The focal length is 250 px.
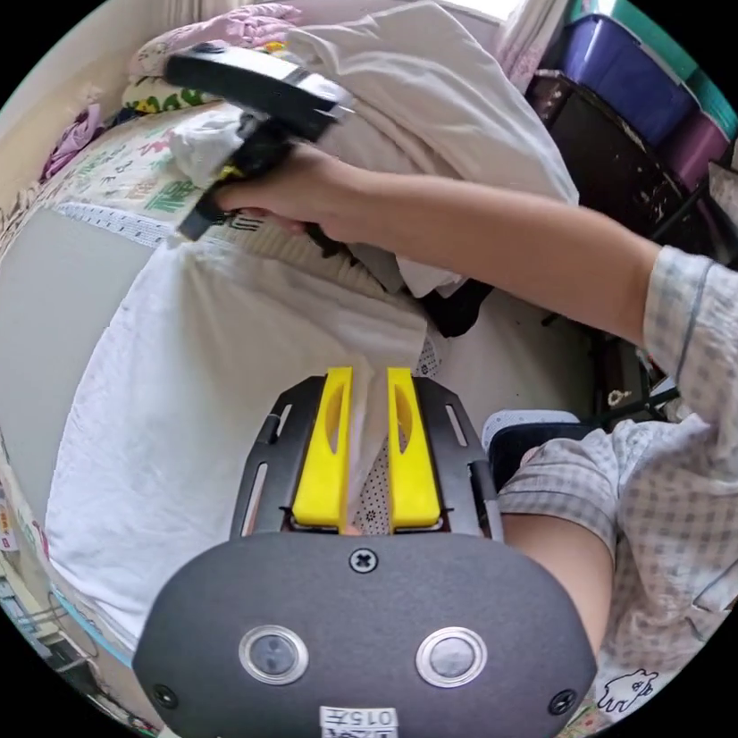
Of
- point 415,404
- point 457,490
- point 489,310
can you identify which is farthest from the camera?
point 489,310

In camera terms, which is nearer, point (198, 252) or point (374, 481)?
point (374, 481)

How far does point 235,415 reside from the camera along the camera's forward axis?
20.4 cm

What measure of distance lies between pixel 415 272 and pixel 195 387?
0.816 feet

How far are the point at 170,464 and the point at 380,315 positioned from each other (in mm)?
259

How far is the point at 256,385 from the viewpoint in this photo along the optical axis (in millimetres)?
218

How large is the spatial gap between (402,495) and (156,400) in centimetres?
25.2

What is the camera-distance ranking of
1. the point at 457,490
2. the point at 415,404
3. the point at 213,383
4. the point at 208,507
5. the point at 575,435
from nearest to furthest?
the point at 457,490
the point at 415,404
the point at 208,507
the point at 213,383
the point at 575,435

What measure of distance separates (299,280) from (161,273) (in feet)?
0.606

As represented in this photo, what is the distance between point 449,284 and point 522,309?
0.909 m

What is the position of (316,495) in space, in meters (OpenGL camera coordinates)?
(-0.015, -0.036, -0.066)

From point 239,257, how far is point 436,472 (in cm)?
31.5

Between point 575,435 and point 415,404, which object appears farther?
point 575,435

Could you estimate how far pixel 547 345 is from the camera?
2.982ft

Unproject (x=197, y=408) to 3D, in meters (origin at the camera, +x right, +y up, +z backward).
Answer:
(-0.160, -0.038, -0.200)

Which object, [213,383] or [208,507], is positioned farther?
[213,383]

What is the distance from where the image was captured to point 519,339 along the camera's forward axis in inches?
34.20

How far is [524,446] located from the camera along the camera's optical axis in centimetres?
45.8

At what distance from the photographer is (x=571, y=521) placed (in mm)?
201

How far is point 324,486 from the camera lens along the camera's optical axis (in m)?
0.068

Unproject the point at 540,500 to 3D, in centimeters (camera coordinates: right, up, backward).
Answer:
(21.7, -16.9, -25.0)

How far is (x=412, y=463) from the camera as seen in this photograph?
7.5cm

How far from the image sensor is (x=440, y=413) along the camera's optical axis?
0.092m
